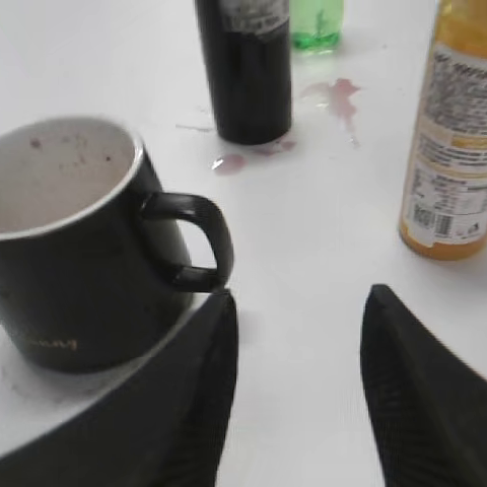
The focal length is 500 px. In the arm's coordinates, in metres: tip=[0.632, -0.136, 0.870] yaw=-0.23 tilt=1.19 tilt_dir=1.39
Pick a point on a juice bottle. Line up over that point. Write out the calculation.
Juice bottle: at (480, 122)
Where the gripper would land: (333, 476)
Offset right in the image ≈ 0.073 m
Offset up in the image ≈ 0.109 m
Image right, in the arm's axes = (cos(yaw), sin(yaw)) = (cos(-0.23), sin(-0.23)) = (0.974, -0.228)
Image up, in the arm's axes = (-sin(yaw), cos(yaw)) = (0.228, 0.974)
Move = offset right * image right + offset up * image up = 0.073 * (0.974, -0.228) + 0.109 * (0.228, 0.974) = (0.096, 0.090) m
Goal = tip + move = (0.632, -0.136) + (0.096, 0.090) = (0.728, -0.046) m
Distance to move = sqrt(0.096^2 + 0.090^2) = 0.132 m
Already lined up (within 0.02 m)? 0.132 >= 0.02, so no
